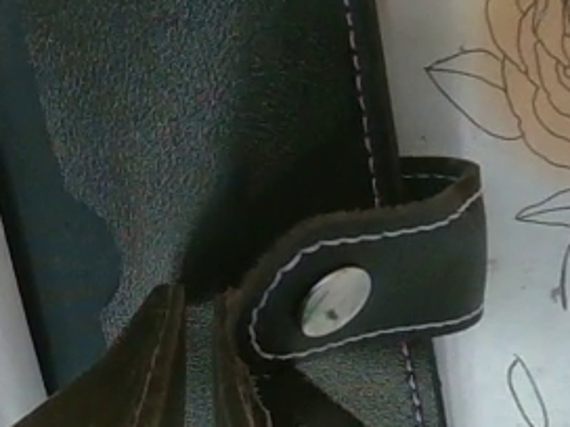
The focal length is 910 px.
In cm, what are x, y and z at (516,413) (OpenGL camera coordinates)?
(3.5, -3.1, -14.3)

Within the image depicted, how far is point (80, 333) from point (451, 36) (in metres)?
0.086

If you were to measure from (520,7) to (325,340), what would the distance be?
52mm

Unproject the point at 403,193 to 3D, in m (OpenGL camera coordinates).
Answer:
(0.017, 0.003, -0.136)

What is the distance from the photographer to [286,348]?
114mm

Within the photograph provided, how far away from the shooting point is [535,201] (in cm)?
13.3

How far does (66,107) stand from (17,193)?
0.068ft

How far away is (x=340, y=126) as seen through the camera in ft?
0.443

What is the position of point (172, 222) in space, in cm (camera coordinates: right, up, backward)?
(-1.9, -0.2, -15.1)

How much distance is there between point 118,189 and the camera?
0.504 feet

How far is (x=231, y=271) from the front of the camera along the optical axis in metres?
0.149

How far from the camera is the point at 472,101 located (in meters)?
0.132

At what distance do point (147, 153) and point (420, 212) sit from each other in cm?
5.2

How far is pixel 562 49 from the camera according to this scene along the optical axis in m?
0.126

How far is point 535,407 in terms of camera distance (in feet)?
0.466

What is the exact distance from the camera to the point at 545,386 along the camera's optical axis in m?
0.140

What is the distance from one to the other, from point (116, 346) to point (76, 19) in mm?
61
